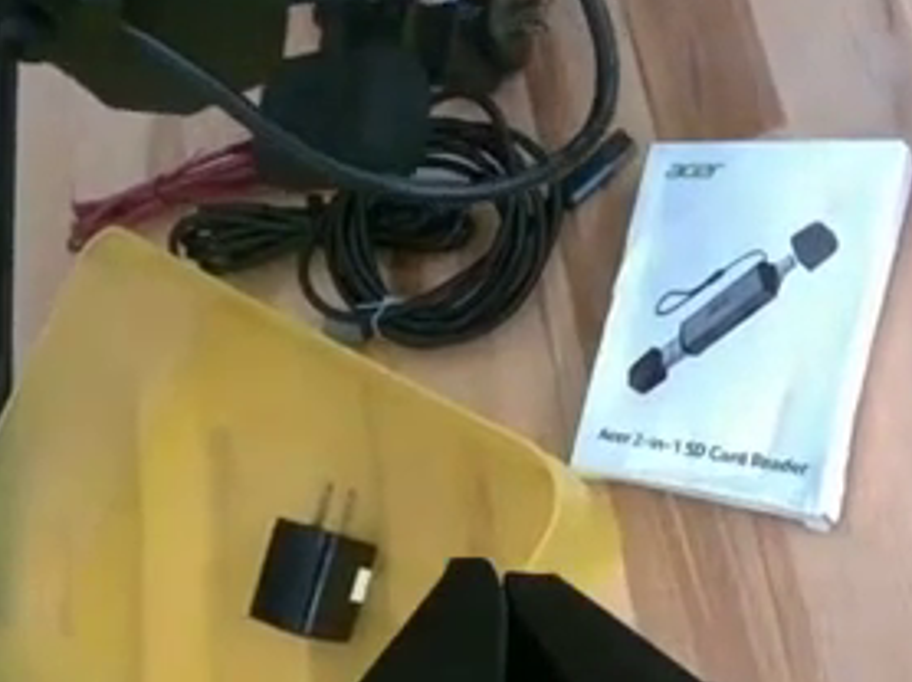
Question: Does the white card fit in 5 in of space side to side? Yes or no?
Answer: Yes

Question: Could you tell me how long the white card is in the real world? In inches, please. Round it. Reply in plain English.
Answer: Probably 5 in.

